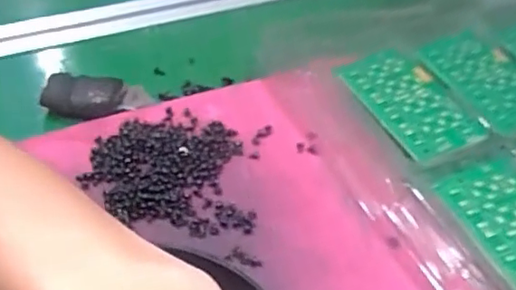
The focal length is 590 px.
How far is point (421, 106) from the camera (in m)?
0.365
